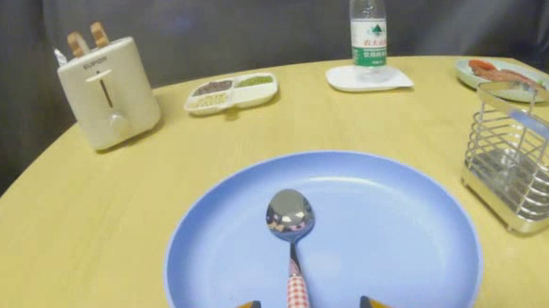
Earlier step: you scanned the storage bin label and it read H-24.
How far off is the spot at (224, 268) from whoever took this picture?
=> The spot at (224, 268) is at a depth of 207mm.
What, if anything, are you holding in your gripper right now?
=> The gripper isn't clearly holding anything; only its fingertips show, on either side of the spoon's handle.
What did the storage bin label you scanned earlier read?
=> The storage bin label read H-24.
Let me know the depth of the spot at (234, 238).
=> The spot at (234, 238) lies at roughly 232mm from the camera.
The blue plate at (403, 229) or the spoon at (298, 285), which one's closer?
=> Out of the spoon at (298, 285) and the blue plate at (403, 229), closest to the camera is the spoon.
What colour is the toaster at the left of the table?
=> White or cream
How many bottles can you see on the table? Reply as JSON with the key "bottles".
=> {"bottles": 1}
